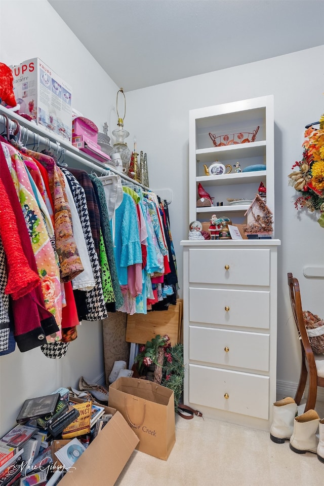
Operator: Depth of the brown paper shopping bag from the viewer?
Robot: From where the picture was taken, the brown paper shopping bag is about 1.59 metres away.
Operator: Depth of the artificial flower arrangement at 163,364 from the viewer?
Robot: From where the picture was taken, the artificial flower arrangement at 163,364 is about 2.03 metres away.
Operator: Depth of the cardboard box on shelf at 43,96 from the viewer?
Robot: From where the picture was taken, the cardboard box on shelf at 43,96 is about 1.37 metres away.
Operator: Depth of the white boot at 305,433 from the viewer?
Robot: From where the picture was taken, the white boot at 305,433 is about 1.58 metres away.
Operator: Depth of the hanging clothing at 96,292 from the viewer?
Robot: From where the picture was taken, the hanging clothing at 96,292 is about 1.25 metres away.
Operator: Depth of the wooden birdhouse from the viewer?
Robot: From where the picture was taken, the wooden birdhouse is about 1.91 metres away.
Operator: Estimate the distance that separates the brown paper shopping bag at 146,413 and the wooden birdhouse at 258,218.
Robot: Going straight from the brown paper shopping bag at 146,413 to the wooden birdhouse at 258,218 covers 1.28 metres.
